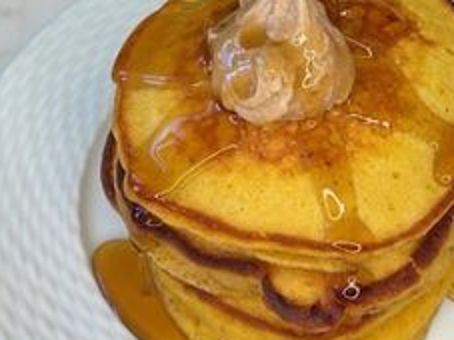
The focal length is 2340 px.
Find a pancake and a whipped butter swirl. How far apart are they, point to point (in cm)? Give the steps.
Pancake: at (301, 195), depth ~ 74.9 cm
Whipped butter swirl: at (281, 57), depth ~ 76.3 cm
Gap in the image plane ~ 4.4 cm
Depth gap = 76.3 - 74.9 = 1.4 cm
Total distance = sqrt(gap in the image plane**2 + depth gap**2) = sqrt(4.4**2 + 1.4**2) = 4.6 cm
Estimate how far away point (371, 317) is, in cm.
75.9
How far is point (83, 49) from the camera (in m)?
0.86
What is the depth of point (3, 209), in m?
0.81
